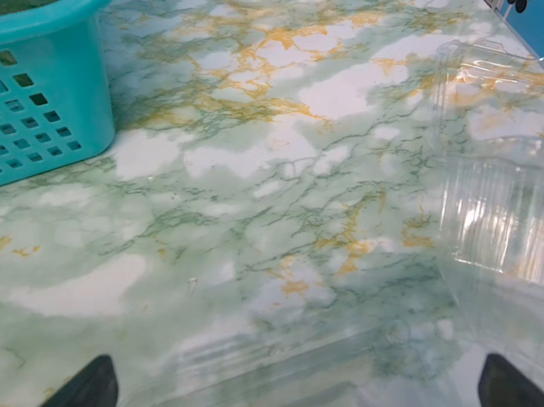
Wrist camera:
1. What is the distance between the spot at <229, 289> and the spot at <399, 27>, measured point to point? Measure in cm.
Approximately 27.3 cm.
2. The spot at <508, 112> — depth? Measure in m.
Roughly 0.263 m.
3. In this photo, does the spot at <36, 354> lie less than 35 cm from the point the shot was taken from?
yes
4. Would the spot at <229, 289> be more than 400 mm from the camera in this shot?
no
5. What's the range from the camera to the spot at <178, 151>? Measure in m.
It's about 0.247 m away.
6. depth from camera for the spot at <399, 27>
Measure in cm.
About 32.8 cm.
